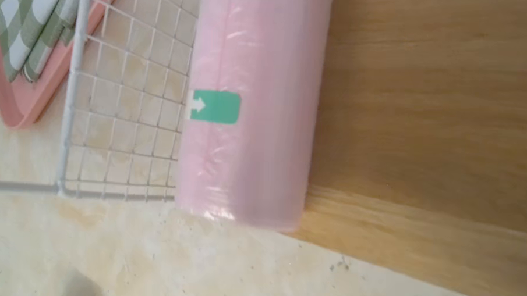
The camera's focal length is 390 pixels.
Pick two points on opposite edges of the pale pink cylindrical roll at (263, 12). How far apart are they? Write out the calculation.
Physical span: about 4.5 cm
Edges: (201, 3), (328, 22)
Span in the image = sqrt((328 - 201)^2 + (22 - 3)^2) = 128 px
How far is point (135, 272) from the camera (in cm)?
24.7
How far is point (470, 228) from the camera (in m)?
0.128
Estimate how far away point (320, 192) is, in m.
0.160
